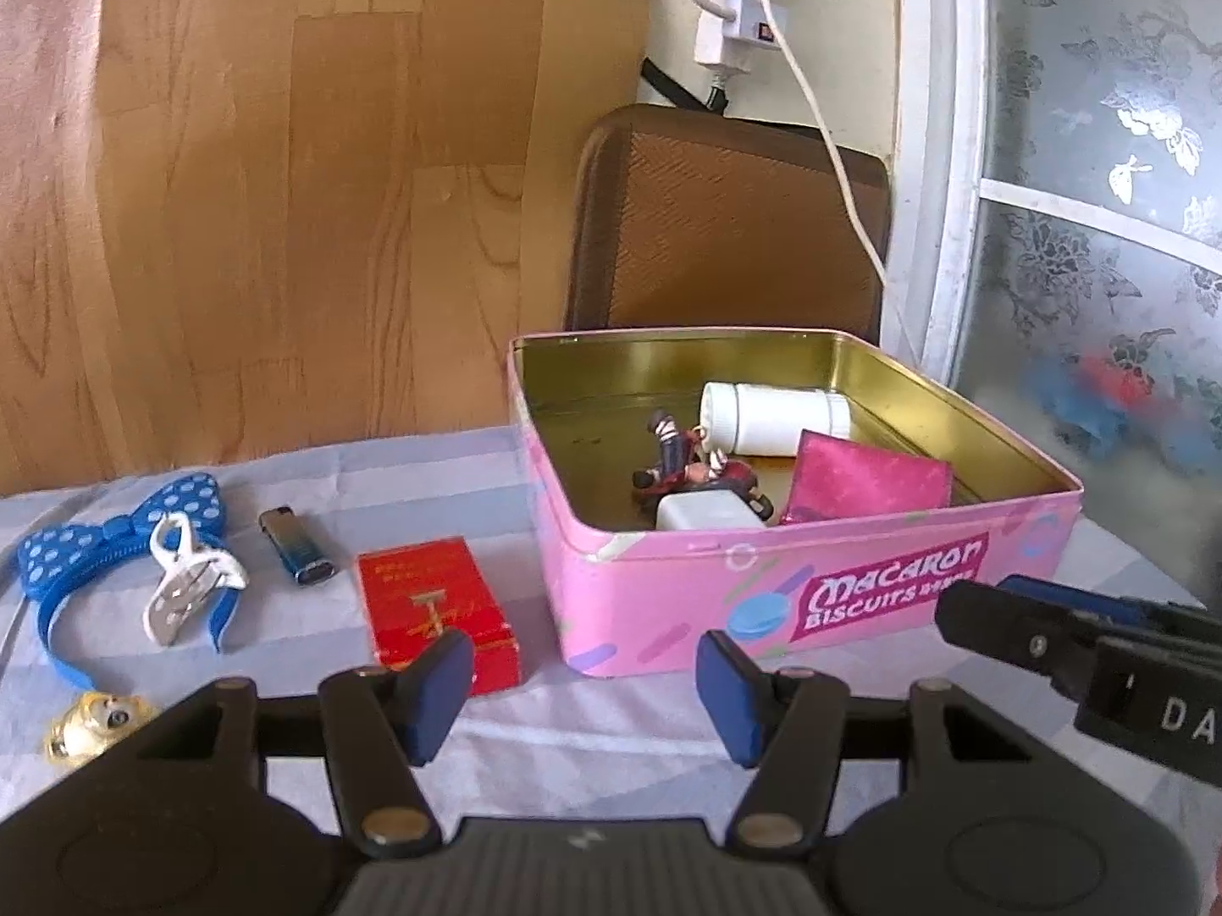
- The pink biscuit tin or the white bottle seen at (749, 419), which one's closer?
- The pink biscuit tin.
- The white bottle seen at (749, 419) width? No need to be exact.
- 48 mm.
